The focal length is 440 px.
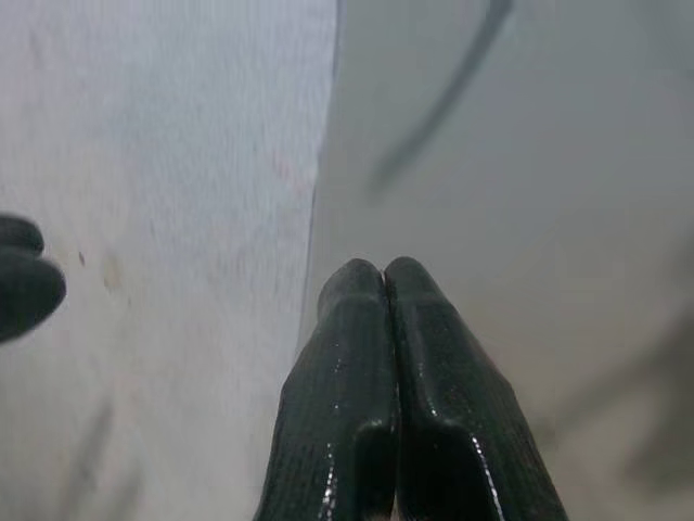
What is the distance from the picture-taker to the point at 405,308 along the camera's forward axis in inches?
2.89

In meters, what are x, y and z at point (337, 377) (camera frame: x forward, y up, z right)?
(0.061, -0.016, -0.001)

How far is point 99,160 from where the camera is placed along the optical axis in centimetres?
19.0

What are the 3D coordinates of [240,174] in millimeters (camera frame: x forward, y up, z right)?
(136, 26, -33)

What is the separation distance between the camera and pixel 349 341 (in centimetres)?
6.6

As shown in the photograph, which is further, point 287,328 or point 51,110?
point 51,110

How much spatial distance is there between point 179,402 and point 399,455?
0.504ft

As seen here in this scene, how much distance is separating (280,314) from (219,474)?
0.290 ft

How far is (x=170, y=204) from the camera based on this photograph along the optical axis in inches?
6.43

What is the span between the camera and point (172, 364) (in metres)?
0.186

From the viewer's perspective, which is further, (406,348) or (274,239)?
(274,239)

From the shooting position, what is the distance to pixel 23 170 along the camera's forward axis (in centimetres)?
25.4

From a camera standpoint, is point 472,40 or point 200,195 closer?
point 472,40

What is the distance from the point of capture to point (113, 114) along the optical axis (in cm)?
17.5

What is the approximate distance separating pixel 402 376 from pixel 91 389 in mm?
248

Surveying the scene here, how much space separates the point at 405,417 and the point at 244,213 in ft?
0.309

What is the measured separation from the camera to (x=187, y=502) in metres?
0.204

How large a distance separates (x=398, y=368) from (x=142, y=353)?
0.171m

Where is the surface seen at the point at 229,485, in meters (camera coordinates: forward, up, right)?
(0.176, -0.091, -0.047)

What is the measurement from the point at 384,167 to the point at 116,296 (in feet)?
0.513

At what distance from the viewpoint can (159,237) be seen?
17.2cm

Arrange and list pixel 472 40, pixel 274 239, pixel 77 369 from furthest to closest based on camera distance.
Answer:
pixel 77 369 → pixel 274 239 → pixel 472 40

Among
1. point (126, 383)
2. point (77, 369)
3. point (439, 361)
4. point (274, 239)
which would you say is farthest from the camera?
point (77, 369)
